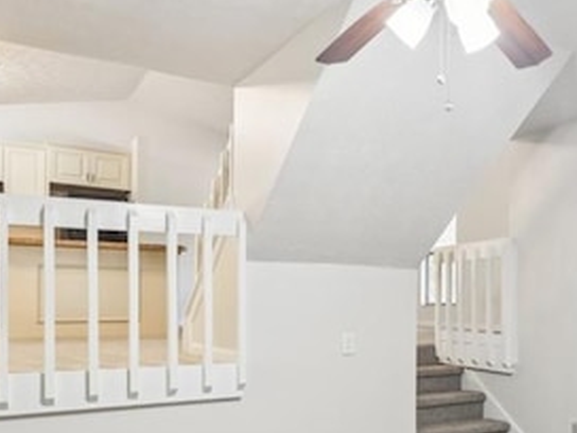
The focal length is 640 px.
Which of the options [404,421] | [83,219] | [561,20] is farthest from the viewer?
[404,421]

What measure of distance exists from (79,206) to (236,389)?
3.81ft

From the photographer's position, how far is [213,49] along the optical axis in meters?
3.32

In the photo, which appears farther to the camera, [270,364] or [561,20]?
[270,364]

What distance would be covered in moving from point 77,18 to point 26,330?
13.0 ft

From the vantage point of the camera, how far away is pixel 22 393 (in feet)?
9.57

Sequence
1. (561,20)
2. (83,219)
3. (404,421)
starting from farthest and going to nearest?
(404,421) → (83,219) → (561,20)

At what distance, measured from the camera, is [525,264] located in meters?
4.19

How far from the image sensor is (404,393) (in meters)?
3.79

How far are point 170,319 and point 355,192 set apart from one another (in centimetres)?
113

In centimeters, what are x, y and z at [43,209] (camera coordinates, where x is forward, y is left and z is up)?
(308, 107, 1)

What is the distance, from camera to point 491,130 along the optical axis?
326 cm

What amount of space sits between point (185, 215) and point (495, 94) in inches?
64.6

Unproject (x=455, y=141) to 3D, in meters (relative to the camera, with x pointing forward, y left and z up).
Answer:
(3.28, -0.87, 0.38)

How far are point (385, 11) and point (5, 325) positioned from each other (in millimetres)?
2111

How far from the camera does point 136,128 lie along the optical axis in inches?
305

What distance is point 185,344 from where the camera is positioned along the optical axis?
4.74 m

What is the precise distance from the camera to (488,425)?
163 inches

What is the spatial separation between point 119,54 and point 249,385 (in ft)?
5.88

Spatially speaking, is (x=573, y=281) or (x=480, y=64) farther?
(x=573, y=281)

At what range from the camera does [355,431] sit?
360 cm

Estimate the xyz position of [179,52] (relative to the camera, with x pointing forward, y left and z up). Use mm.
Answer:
(3381, 507, 782)

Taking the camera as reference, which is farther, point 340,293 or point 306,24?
point 340,293
